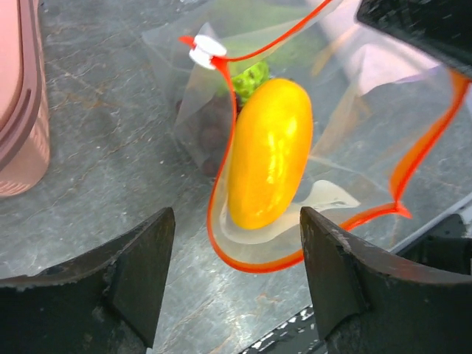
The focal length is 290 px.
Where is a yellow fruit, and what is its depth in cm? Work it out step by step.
Position in the image: (274, 125)
Edges: (260, 227), (281, 79)
Size in pixels = √((281 − 260)² + (227 − 79)²) = 149 px
Real size ≈ 11.4 cm
Distance = focal length × real size ÷ size in pixels = 290 × 11.4 ÷ 149 = 22.2 cm
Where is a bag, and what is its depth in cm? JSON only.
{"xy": [369, 130], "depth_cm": 43.0}
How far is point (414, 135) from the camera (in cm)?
46.9
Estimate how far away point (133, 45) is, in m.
0.314
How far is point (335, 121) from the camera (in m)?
0.407
